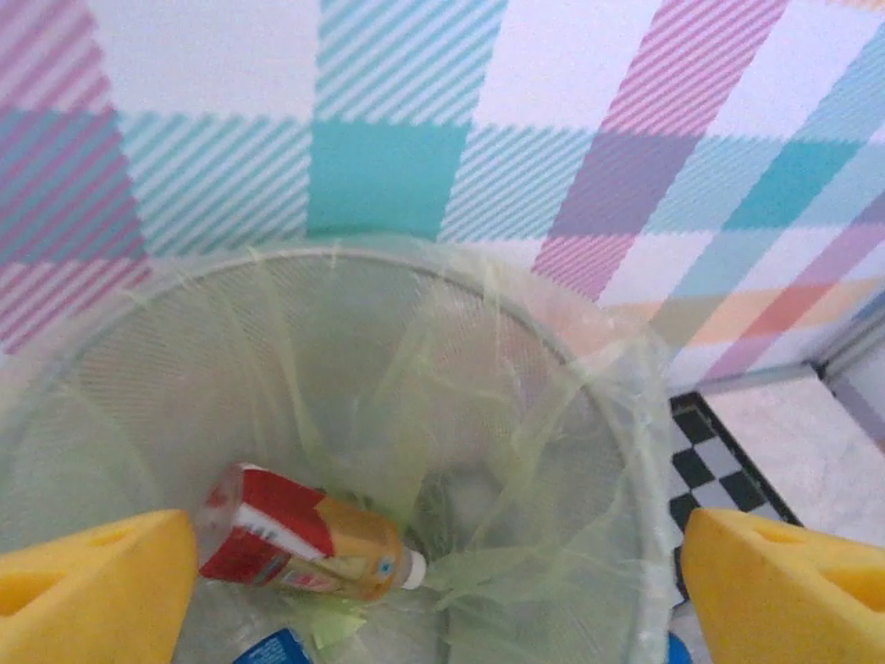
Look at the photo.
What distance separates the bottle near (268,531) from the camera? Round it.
Around 14in
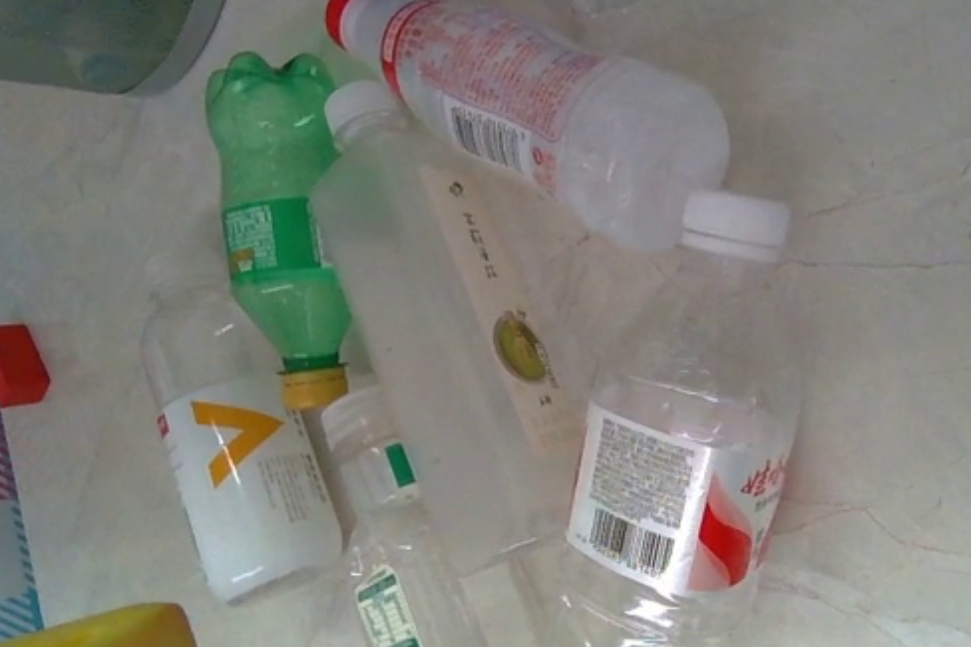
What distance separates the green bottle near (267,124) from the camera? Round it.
Around 13in
